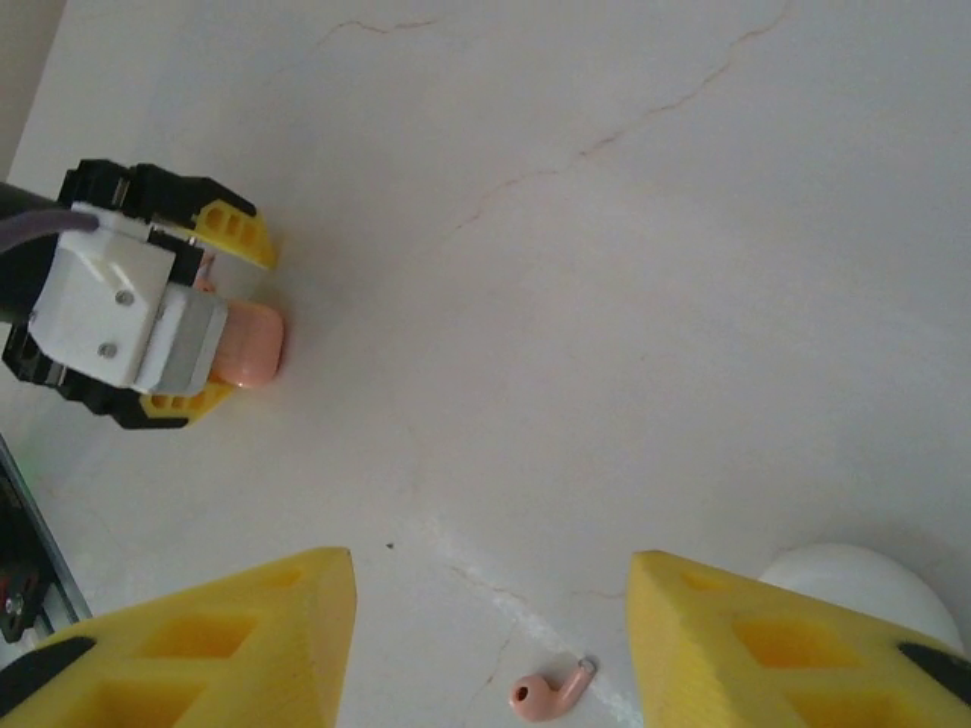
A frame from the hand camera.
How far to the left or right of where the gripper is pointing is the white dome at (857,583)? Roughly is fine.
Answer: Right 10 cm.
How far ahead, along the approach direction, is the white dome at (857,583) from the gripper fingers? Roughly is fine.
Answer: Approximately 5 cm.
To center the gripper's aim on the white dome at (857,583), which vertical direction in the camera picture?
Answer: Down.
